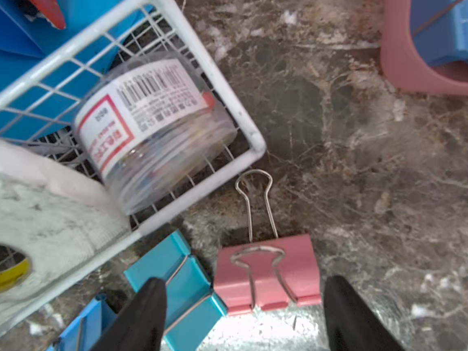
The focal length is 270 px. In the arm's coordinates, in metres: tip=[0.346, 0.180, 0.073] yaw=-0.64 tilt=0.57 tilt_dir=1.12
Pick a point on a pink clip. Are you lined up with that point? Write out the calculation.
Pink clip: at (267, 274)
Spot straight below the gripper: (254, 249)
Offset right in the picture ≈ 0.007 m
Offset up in the picture ≈ -0.007 m
Picture right, in the arm's axes = (cos(yaw), sin(yaw)) = (cos(-0.64), sin(-0.64)) = (0.802, -0.597)
Picture up, in the arm's axes = (-sin(yaw), cos(yaw)) = (0.597, 0.802)
Move = offset right × picture right + offset up × picture up = 0.007 × (0.802, -0.597) + (-0.007) × (0.597, 0.802) = (0.001, -0.010) m
New position = tip + move = (0.346, 0.180) + (0.001, -0.010) = (0.347, 0.170) m
Length of the move = √(0.001² + (-0.010)²) = 0.010 m
Lined up (within 0.02 m)? 0.010 < 0.02, so yes
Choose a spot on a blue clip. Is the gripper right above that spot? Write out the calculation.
Blue clip: at (196, 307)
Spot straight below the gripper: (254, 249)
Offset right in the picture ≈ -0.030 m
Offset up in the picture ≈ -0.028 m
Picture right, in the arm's axes = (cos(yaw), sin(yaw)) = (cos(-0.64), sin(-0.64)) = (0.802, -0.597)
Picture up, in the arm's axes = (-sin(yaw), cos(yaw)) = (0.597, 0.802)
Move = offset right × picture right + offset up × picture up = -0.030 × (0.802, -0.597) + (-0.028) × (0.597, 0.802) = (-0.041, -0.005) m
New position = tip + move = (0.346, 0.180) + (-0.041, -0.005) = (0.305, 0.175) m
Length of the move = √((-0.041)² + (-0.005)²) = 0.041 m
Lined up (within 0.02 m)? 0.041 ≥ 0.02, so no
